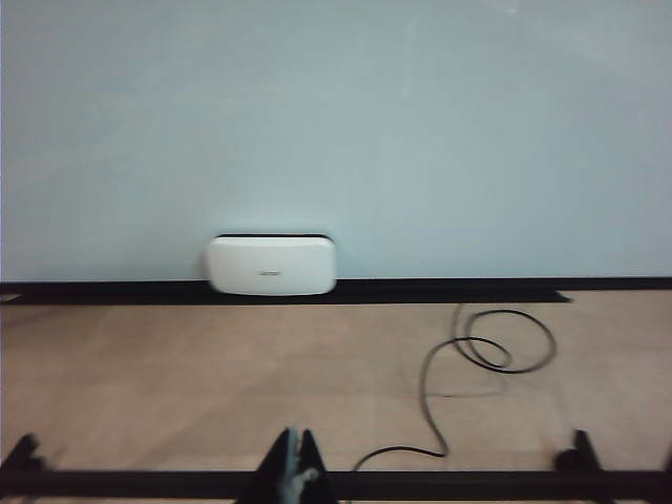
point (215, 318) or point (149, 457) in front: point (149, 457)
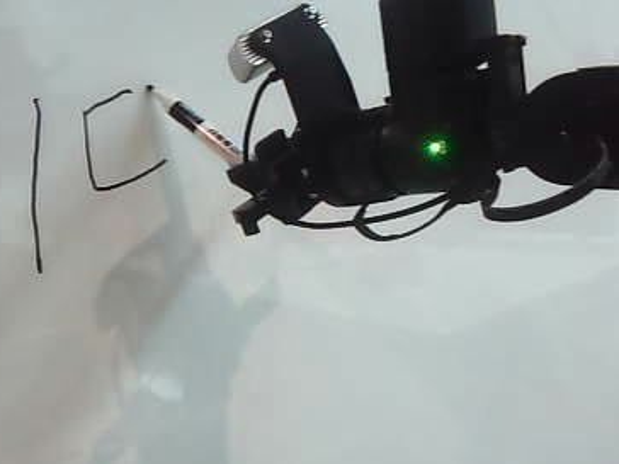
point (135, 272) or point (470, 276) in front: point (135, 272)
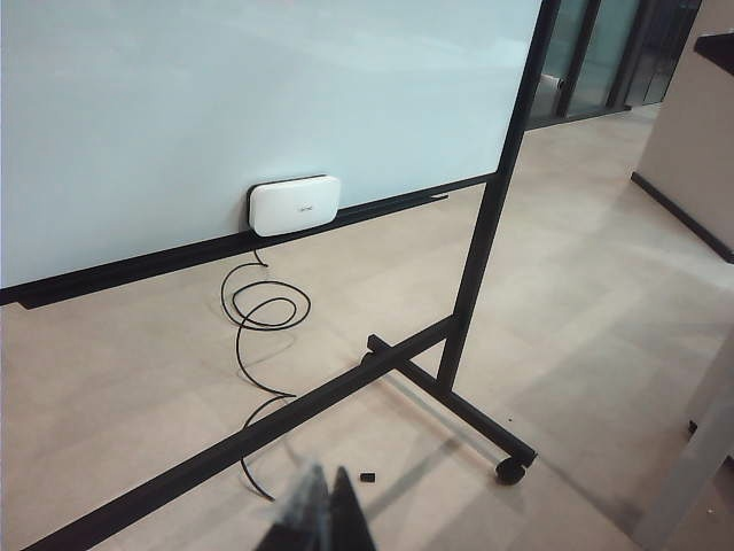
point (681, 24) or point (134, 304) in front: point (134, 304)
